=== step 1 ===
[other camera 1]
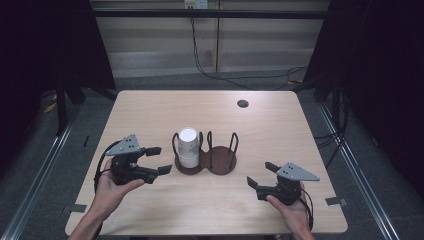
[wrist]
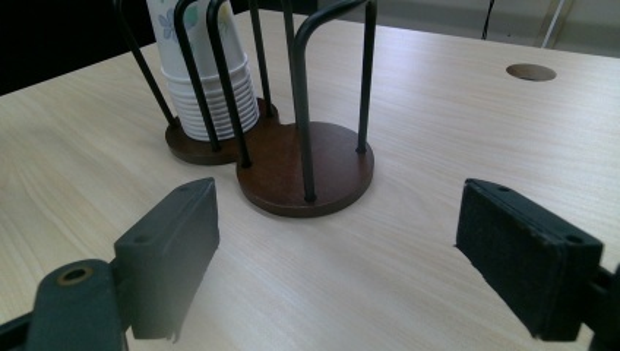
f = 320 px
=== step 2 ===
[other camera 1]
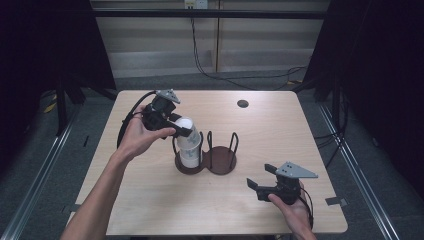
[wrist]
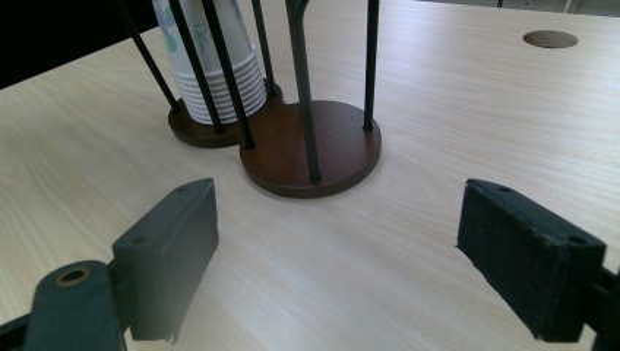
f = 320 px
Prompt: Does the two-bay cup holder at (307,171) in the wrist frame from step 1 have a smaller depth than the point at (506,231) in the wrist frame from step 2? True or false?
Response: False

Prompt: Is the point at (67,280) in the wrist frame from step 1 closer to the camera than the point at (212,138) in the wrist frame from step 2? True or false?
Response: True

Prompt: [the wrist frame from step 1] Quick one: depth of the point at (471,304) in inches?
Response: 6.4 inches

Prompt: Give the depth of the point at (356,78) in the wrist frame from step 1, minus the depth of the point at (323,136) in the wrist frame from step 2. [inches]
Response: 5.5 inches

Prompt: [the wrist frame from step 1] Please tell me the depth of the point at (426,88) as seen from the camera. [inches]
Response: 13.7 inches

